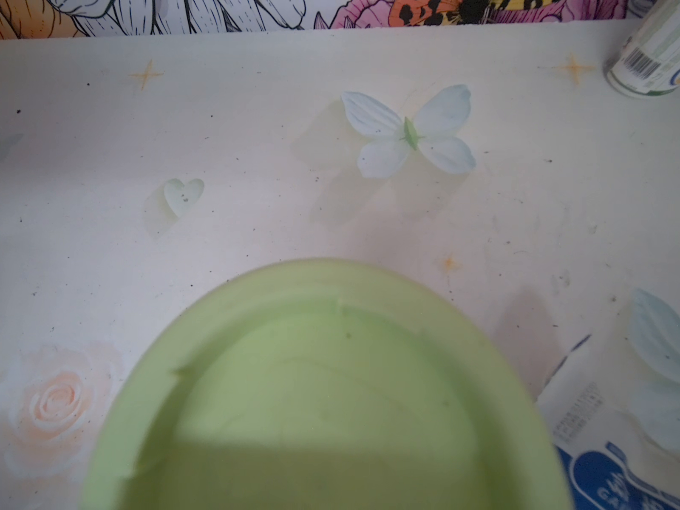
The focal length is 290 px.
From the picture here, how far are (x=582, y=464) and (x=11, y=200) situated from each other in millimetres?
419

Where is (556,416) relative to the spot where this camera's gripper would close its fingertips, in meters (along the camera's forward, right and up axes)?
(0.054, 0.113, -0.021)

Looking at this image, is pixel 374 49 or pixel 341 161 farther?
pixel 374 49

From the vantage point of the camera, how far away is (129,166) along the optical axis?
23.0 centimetres

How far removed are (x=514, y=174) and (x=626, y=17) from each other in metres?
0.186

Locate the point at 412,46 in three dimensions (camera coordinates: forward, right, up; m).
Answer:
(0.265, 0.062, 0.171)

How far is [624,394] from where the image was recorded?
0.562 feet

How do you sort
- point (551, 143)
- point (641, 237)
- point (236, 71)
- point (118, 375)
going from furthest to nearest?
point (236, 71)
point (551, 143)
point (641, 237)
point (118, 375)

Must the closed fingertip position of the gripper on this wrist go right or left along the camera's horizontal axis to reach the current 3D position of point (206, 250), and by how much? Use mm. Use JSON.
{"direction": "left", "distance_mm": 93}

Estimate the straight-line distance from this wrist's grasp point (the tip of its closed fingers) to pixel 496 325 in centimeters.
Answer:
13.9

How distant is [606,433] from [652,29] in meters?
0.247

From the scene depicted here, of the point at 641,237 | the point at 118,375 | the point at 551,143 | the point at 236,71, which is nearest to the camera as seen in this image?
the point at 118,375

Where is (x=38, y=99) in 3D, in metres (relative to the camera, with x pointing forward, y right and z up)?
(0.257, -0.288, 0.138)

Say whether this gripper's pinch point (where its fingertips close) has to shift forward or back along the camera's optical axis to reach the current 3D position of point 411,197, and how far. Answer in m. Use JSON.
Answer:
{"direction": "forward", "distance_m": 0.123}

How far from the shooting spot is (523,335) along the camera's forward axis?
18.2 cm

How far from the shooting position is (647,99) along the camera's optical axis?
23.8 centimetres

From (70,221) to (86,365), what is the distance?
111mm

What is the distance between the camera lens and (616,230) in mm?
204

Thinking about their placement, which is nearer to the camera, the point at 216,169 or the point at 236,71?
the point at 216,169

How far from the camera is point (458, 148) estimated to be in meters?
0.229

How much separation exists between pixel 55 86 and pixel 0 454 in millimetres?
294

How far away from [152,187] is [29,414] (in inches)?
6.53

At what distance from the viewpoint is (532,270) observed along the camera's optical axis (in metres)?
0.196

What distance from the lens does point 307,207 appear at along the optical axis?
0.705 ft

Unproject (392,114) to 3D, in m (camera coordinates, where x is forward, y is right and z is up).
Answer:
(0.241, 0.042, 0.106)

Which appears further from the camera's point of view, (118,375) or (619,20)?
(619,20)

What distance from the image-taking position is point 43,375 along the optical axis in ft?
0.581
